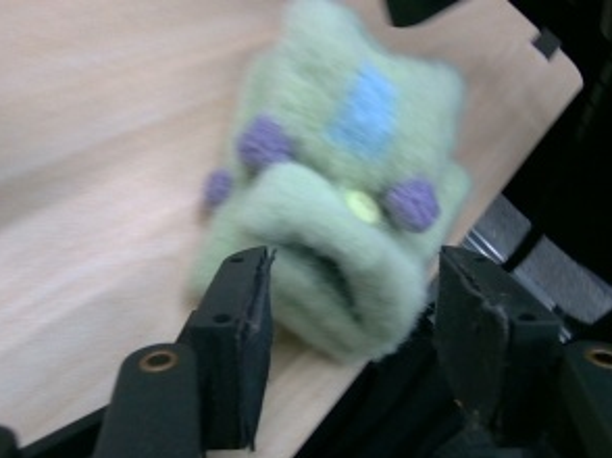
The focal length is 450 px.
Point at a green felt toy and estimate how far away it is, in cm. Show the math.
Location: (338, 190)
Opposite edges: (284, 324), (388, 52)
Size in pixels = √((388 - 284)² + (324 - 52)²) = 291 px
Real size ≈ 9.1 cm
Distance from the camera = focal length · real size / size in pixels = 450 · 9.1 / 291 = 14.1 cm
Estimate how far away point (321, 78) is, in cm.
13.5
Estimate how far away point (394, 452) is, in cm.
22.9
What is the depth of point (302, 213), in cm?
11.5
